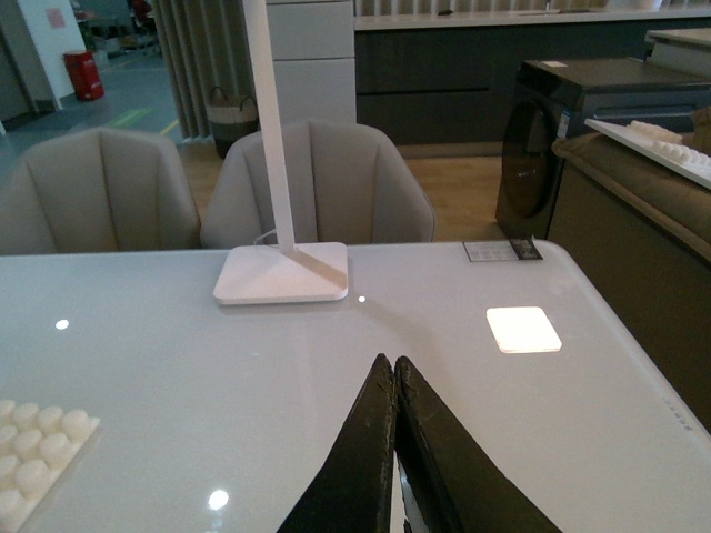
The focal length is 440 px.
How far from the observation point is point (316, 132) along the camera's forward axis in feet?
3.35

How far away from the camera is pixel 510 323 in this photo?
668 millimetres

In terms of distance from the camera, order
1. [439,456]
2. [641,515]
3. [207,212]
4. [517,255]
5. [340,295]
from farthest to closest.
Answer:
[207,212] → [517,255] → [340,295] → [641,515] → [439,456]

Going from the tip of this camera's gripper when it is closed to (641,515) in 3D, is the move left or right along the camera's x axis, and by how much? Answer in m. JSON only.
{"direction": "right", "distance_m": 0.270}

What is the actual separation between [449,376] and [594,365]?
0.20 meters

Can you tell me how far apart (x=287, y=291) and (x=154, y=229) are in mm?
494

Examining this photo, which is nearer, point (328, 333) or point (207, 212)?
point (328, 333)

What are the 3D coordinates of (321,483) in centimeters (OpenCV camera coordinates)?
(-0.5, 3.1, 6.4)

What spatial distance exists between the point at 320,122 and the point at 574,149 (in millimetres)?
1053

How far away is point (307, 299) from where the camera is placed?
0.71 m

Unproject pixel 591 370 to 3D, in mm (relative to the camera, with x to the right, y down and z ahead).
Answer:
(315, 132, 587)

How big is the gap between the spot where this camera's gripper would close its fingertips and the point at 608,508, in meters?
0.46

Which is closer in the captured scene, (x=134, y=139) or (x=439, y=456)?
(x=439, y=456)

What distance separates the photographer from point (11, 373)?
58.5 cm

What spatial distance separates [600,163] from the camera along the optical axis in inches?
56.90

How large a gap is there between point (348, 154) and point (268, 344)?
53.5 centimetres

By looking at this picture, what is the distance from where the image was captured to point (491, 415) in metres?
0.53

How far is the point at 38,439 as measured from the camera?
0.47 metres

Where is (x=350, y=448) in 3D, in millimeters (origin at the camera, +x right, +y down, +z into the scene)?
(-1, 28, 71)

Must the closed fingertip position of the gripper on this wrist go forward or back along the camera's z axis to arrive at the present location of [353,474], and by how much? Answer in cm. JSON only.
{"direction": "back", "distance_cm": 3.5}

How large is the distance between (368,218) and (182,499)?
720 mm

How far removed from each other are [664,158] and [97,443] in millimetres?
1455

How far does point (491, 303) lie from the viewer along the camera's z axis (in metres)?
0.71

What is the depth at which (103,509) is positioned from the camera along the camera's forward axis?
1.416 feet

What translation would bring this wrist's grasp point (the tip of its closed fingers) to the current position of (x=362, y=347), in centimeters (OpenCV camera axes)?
(0.2, 8.5, 53.3)

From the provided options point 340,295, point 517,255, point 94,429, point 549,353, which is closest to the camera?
point 94,429

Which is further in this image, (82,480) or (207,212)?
(207,212)
